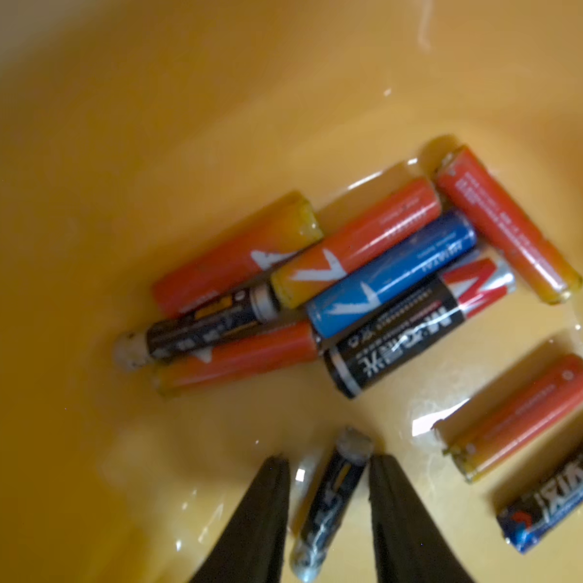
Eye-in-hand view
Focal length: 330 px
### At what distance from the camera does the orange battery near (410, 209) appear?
7.4 centimeters

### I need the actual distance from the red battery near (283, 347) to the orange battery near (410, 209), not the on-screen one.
4.3 centimeters

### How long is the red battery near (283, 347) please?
4.3 centimeters

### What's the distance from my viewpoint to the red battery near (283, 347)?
8.0 centimeters

